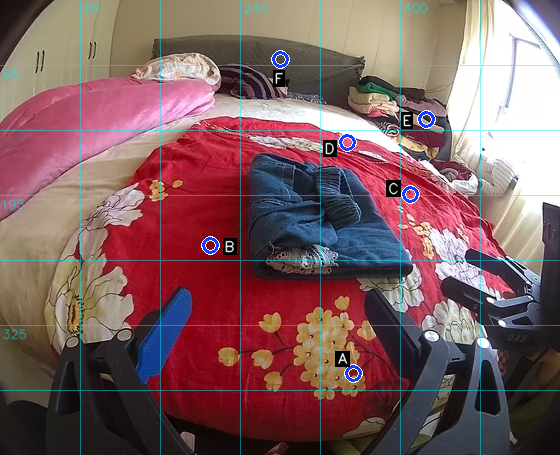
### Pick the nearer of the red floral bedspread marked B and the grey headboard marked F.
The red floral bedspread.

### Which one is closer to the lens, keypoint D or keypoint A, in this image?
Keypoint A.

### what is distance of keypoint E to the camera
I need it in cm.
137.3 centimetres.

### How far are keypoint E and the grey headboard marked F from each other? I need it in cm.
144.0 centimetres.

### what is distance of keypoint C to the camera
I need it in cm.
44.4 centimetres.

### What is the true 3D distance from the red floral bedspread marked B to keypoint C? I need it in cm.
46.1 centimetres.

